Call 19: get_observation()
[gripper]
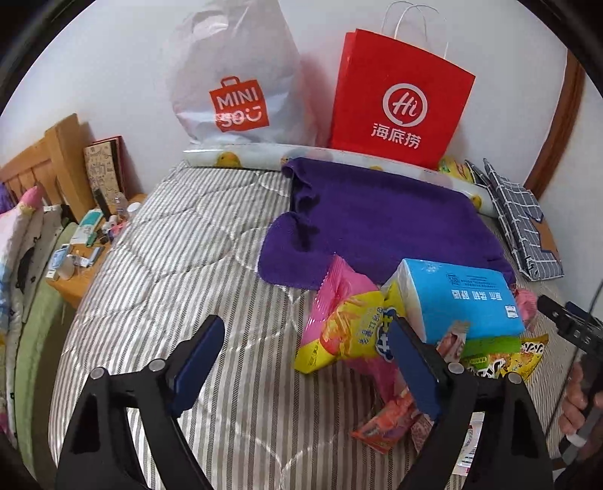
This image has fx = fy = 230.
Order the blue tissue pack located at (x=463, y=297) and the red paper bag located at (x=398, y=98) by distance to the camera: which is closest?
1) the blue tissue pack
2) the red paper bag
1
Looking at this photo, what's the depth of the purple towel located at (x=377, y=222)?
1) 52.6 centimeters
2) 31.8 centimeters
2
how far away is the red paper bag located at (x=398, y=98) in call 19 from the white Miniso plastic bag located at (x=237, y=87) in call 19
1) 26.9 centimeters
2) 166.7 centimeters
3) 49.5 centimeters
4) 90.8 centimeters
1
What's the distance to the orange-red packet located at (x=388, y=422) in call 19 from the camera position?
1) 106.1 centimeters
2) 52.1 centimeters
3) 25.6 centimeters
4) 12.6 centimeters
4
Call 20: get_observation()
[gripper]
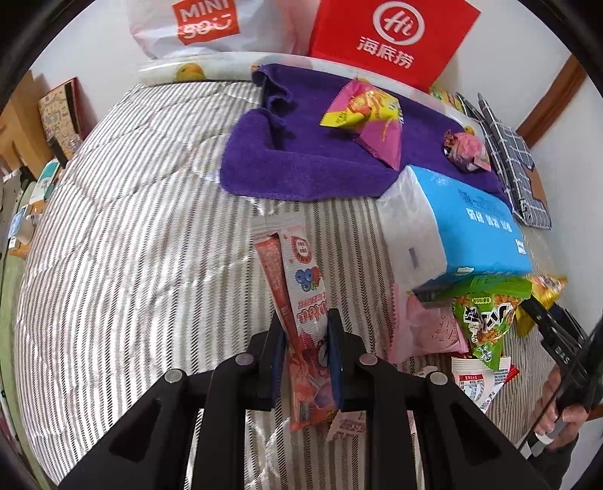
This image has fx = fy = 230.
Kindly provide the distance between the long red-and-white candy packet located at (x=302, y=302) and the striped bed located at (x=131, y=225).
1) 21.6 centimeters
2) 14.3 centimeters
2
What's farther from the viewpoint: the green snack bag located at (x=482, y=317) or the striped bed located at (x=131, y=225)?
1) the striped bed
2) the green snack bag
1
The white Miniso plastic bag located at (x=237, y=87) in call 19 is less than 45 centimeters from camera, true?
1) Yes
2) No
1
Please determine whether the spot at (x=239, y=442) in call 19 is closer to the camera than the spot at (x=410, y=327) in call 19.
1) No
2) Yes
1
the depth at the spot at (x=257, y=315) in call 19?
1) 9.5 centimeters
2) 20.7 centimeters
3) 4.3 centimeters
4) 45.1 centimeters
2
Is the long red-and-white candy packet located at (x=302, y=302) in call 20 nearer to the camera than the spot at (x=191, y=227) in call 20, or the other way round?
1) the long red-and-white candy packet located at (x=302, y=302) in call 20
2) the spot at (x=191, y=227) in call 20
1
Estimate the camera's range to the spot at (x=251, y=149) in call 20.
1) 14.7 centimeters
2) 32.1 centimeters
1
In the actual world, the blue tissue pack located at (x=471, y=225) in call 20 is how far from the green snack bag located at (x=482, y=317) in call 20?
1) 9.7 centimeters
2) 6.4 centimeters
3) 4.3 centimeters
2
